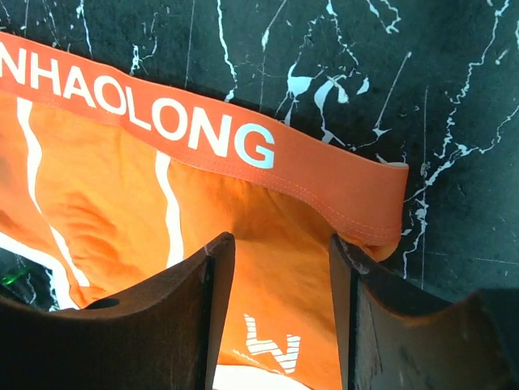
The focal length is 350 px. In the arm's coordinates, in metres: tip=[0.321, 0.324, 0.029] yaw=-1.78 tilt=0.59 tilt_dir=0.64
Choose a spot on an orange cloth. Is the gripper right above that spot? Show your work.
Orange cloth: pixel (115, 166)
Spot straight below the gripper: (287, 232)
Error right in the picture ≈ -0.101 m
Error up in the picture ≈ 0.013 m
Picture right, in the arm's axes = (cos(yaw), sin(yaw)) = (cos(-1.78), sin(-1.78)) = (-0.208, -0.978)
Picture up, in the arm's axes = (-sin(yaw), cos(yaw)) = (0.978, -0.208)
Move = error right * picture right + error up * picture up = -0.101 * (-0.208, -0.978) + 0.013 * (0.978, -0.208) = (0.034, 0.096) m
Goal = tip + move = (0.321, 0.324) + (0.034, 0.096) = (0.355, 0.420) m
Distance to move = sqrt(0.034^2 + 0.096^2) = 0.102 m
Lined up (within 0.02 m)? 0.102 >= 0.02, so no
